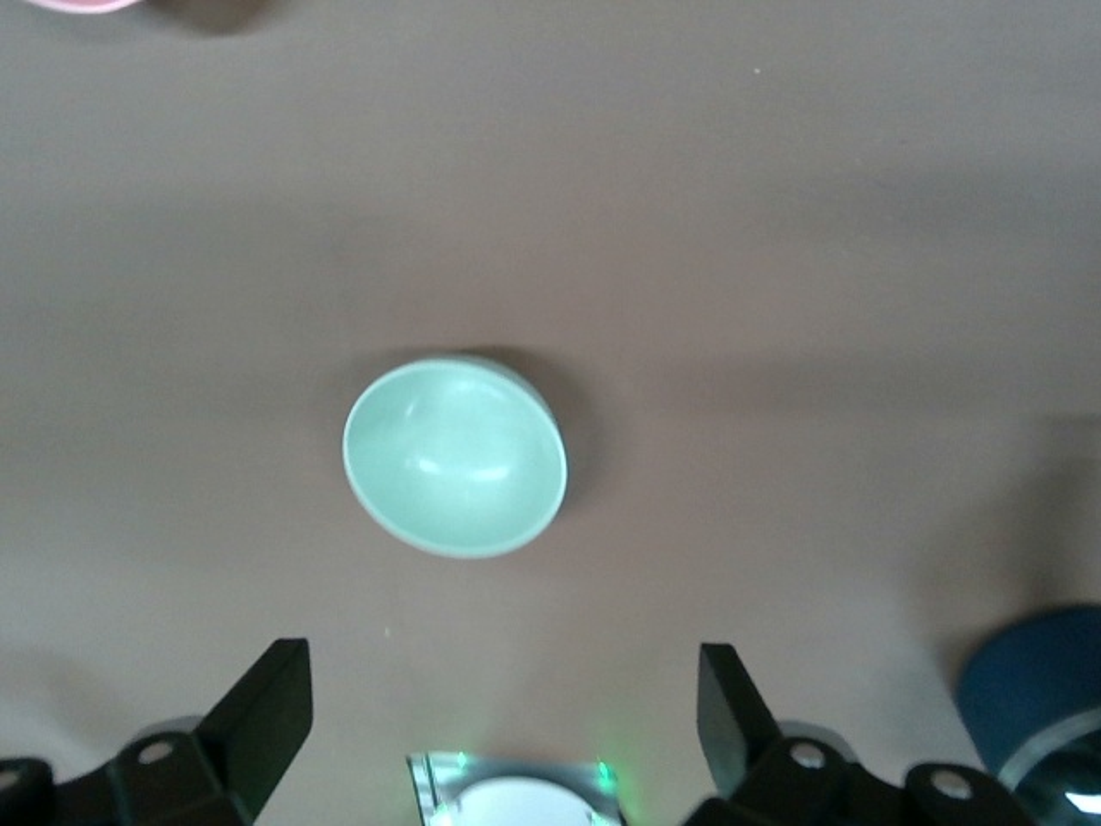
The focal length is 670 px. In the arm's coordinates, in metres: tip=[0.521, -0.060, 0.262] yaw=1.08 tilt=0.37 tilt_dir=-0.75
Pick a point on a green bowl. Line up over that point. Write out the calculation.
Green bowl: at (453, 443)
Spot straight below the gripper: (575, 315)
Gap right in the picture ≈ -0.080 m
Gap up in the picture ≈ -0.090 m
Picture right, in the arm's axes = (cos(yaw), sin(yaw)) = (cos(1.08), sin(1.08)) = (0.471, 0.882)
Picture up, in the arm's axes = (-sin(yaw), cos(yaw)) = (-0.882, 0.471)
Move = gap right × picture right + gap up × picture up = -0.080 × (0.471, 0.882) + (-0.090) × (-0.882, 0.471) = (0.042, -0.113) m
Target = tip + move = (0.521, -0.060) + (0.042, -0.113) = (0.563, -0.173) m
Length of the move = √(0.042² + (-0.113)²) = 0.121 m
Lined up already (within 0.02 m)? 0.121 ≥ 0.02, so no
